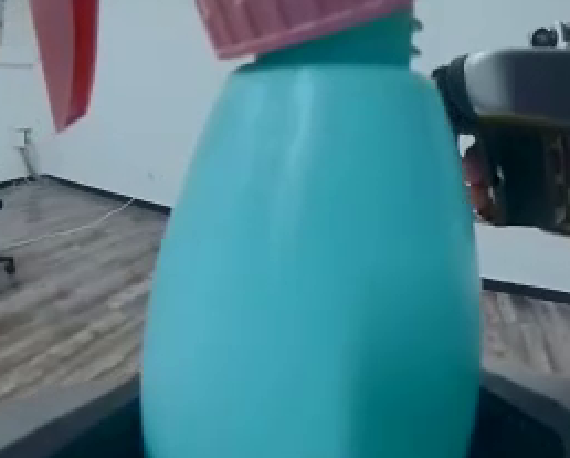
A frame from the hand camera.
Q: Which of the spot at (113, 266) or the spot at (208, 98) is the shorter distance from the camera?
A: the spot at (113, 266)
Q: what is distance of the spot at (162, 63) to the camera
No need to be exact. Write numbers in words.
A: nine feet
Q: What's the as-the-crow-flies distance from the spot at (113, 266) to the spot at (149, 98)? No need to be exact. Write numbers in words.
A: five feet
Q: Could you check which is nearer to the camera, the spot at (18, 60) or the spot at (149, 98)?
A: the spot at (149, 98)
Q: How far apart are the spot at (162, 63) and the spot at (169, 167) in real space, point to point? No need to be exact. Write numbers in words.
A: three feet
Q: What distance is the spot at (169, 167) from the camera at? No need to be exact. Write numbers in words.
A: ten feet
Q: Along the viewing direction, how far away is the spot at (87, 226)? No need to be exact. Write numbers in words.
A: nine feet
